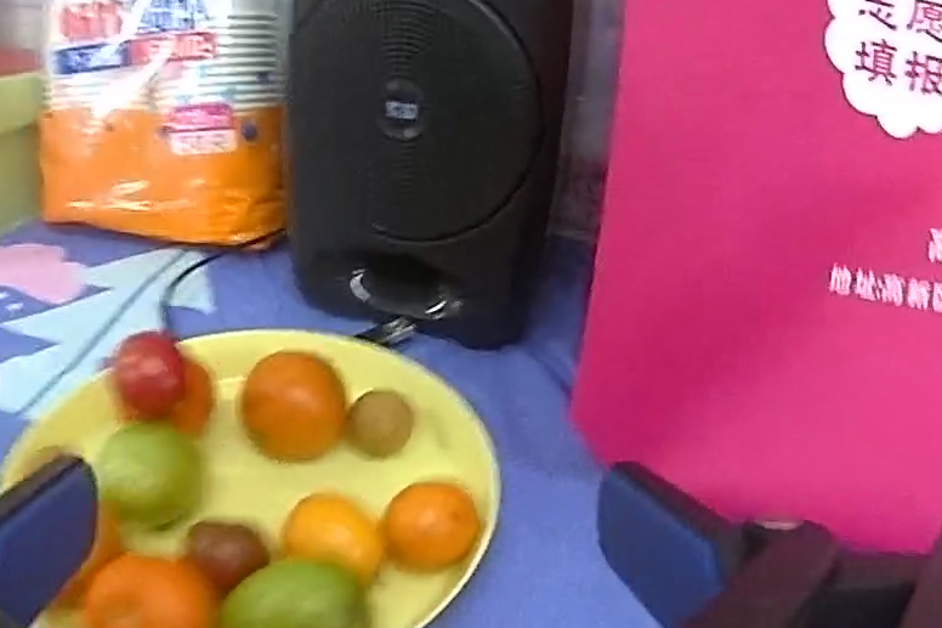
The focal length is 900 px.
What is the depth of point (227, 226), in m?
0.485
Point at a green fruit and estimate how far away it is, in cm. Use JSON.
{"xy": [296, 618], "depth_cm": 24.7}
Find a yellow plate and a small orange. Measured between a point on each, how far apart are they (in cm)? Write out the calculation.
Yellow plate: at (249, 487), depth ≈ 33.6 cm
Small orange: at (330, 531), depth ≈ 28.2 cm
Offset across the image ≈ 3.2 cm
Depth offset = 33.6 - 28.2 = 5.4 cm
Distance = √(offset across the image² + depth offset²) = √(3.2² + 5.4²) = 6.3 cm
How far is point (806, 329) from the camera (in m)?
0.292
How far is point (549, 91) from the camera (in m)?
0.365
